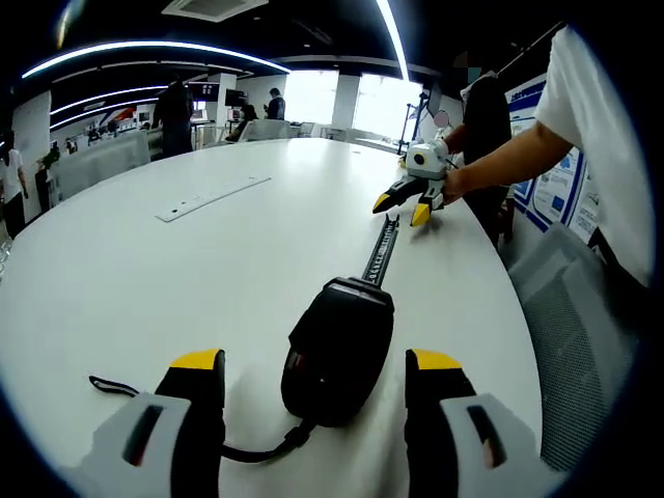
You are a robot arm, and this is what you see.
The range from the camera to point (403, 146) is 2.74 meters.
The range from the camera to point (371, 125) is 4.84 meters.
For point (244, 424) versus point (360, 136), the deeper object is point (360, 136).
